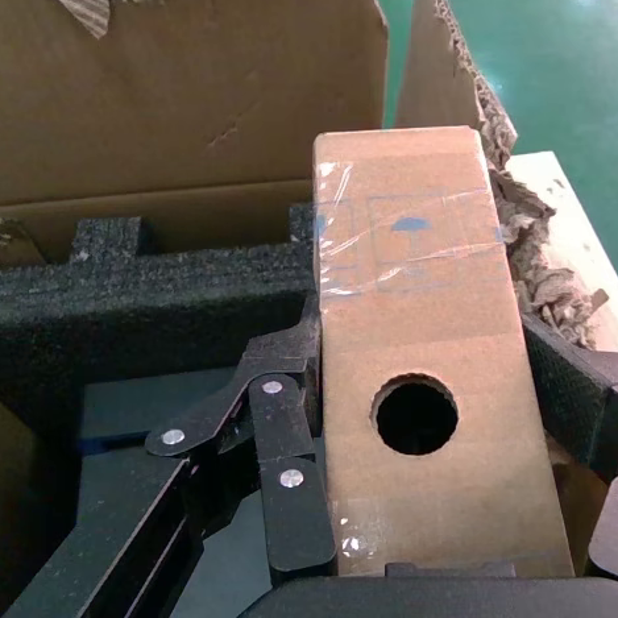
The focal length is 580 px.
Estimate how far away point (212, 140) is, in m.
0.346
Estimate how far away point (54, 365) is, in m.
0.351
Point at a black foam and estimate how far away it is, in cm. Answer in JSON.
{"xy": [129, 314], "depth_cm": 32.8}
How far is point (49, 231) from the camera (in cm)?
37.4
